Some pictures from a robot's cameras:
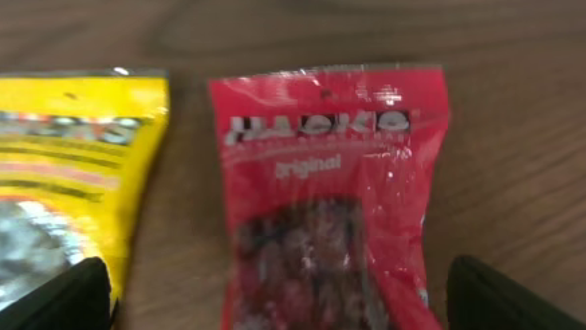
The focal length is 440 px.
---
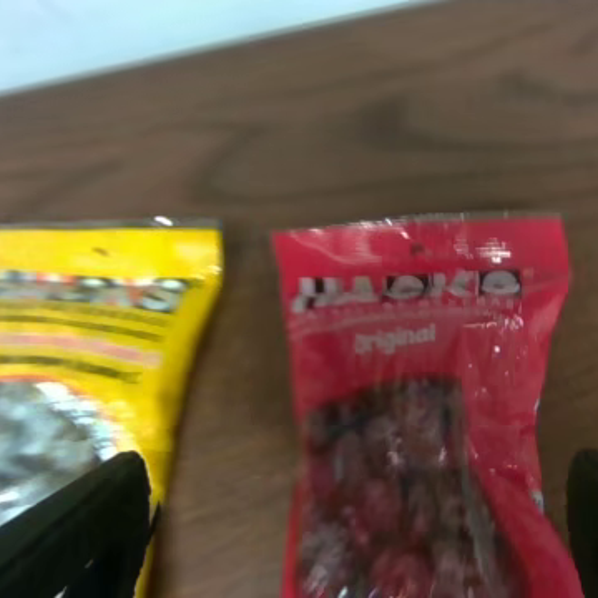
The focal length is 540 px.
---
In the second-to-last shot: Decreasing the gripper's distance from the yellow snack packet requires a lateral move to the left.
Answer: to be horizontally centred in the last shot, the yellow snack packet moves right.
